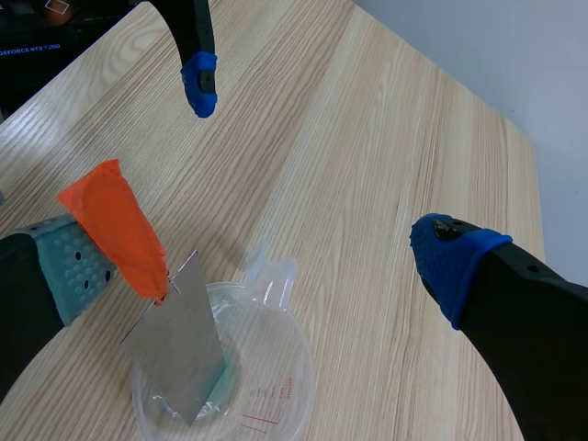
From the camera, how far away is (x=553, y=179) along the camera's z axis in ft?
2.061

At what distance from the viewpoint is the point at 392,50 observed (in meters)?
0.550

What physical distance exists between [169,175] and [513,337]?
28.8 centimetres

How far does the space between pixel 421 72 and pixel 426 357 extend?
1.404 ft

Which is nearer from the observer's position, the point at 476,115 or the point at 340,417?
the point at 340,417

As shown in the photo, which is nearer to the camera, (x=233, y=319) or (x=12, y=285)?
(x=12, y=285)

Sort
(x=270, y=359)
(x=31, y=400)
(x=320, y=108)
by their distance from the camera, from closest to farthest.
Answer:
(x=31, y=400), (x=270, y=359), (x=320, y=108)

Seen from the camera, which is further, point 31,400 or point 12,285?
point 31,400

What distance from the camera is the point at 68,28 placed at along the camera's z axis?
0.884m

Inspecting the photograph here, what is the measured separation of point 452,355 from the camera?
14.31 inches

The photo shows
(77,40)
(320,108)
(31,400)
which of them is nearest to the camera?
(31,400)

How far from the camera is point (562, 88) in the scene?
1.872ft

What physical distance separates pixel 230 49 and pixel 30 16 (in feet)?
2.575

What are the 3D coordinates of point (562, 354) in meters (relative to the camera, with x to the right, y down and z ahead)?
(0.048, 0.025, 0.065)

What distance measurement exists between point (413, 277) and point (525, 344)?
32.1 centimetres

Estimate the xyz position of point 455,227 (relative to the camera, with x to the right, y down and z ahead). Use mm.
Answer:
(42, 2, 96)

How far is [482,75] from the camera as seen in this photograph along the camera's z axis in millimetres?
645

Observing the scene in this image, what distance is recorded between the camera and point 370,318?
1.113ft

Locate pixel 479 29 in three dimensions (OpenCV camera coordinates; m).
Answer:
(0.317, -0.332, 0.626)

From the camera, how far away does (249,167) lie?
348 mm

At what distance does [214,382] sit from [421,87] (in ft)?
1.613

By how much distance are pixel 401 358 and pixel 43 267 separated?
32.1cm

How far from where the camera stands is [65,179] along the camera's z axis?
0.271 meters
